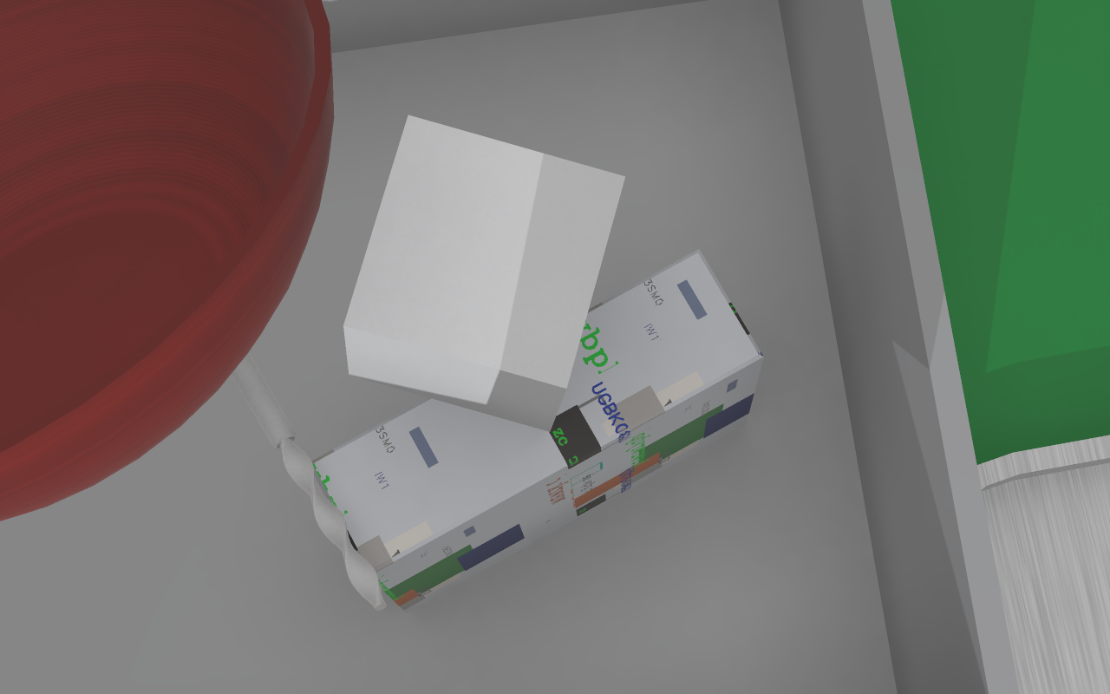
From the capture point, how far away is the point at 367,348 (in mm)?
383

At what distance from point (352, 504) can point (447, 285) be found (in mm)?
60

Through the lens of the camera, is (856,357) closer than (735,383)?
No

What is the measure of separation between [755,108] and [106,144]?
0.167 m

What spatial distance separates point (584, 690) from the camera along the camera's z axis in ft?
1.544

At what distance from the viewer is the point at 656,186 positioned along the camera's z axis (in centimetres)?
49.8

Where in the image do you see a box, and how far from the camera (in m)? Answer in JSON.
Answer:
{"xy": [532, 482], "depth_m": 0.410}

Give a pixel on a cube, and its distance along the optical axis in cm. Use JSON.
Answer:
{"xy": [479, 273], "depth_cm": 37.5}

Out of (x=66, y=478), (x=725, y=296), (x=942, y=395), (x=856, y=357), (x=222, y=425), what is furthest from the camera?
(x=222, y=425)

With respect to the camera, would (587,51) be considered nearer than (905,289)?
No

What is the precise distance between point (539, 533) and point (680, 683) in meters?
0.048

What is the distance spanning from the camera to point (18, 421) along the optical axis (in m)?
0.378

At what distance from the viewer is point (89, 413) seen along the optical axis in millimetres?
312

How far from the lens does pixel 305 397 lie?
49.0cm

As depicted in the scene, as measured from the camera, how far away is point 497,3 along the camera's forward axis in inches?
19.44

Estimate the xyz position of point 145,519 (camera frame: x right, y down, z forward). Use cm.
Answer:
(-9.8, 4.1, 48.4)

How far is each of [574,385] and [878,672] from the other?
11.2 cm

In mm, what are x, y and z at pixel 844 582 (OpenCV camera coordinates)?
(68, 55, 474)

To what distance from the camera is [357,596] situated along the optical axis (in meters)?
0.478
